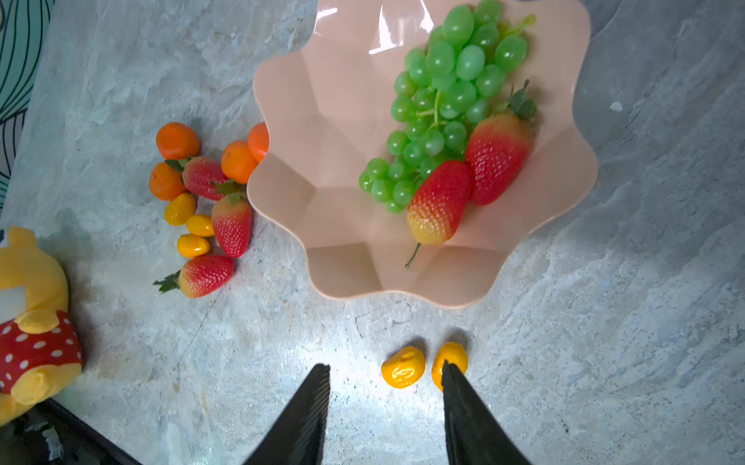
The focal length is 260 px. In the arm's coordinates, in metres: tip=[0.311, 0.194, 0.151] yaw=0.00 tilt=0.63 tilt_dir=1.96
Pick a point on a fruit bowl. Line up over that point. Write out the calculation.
Fruit bowl: pixel (323, 140)
Going straight down, the gripper lands at: (424, 307)
Gap right in the picture ≈ -0.087 m
Gap up in the picture ≈ 0.145 m
Picture right, in the arm's axes = (cos(yaw), sin(yaw)) = (cos(0.00), sin(0.00)) = (1.000, 0.000)
Picture up, in the arm's axes = (-sin(yaw), cos(yaw)) = (0.000, 1.000)
Move = gap right × picture right + gap up × picture up = -0.087 × (1.000, 0.000) + 0.145 × (0.000, 1.000) = (-0.087, 0.145) m
New position = tip + move = (0.311, 0.194) + (-0.087, 0.145) = (0.224, 0.339) m
Length of the move = √((-0.087)² + 0.145²) = 0.169 m
Lined up before moving (within 0.02 m)? 0.169 ≥ 0.02, so no
